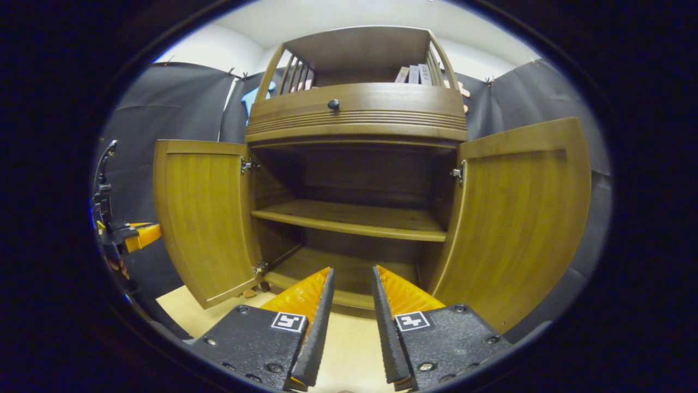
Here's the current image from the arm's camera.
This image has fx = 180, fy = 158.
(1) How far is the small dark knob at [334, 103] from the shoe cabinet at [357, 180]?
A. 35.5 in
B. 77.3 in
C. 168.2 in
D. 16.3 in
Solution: D. 16.3 in
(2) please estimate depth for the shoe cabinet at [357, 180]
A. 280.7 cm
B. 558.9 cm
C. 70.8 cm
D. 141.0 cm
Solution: C. 70.8 cm
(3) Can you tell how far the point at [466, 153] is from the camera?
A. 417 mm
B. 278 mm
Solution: B. 278 mm
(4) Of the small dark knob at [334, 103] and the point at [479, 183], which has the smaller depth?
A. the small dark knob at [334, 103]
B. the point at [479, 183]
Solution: B. the point at [479, 183]
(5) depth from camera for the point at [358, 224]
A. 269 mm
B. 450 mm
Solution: B. 450 mm
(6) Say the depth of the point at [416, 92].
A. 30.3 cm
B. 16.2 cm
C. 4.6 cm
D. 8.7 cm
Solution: A. 30.3 cm
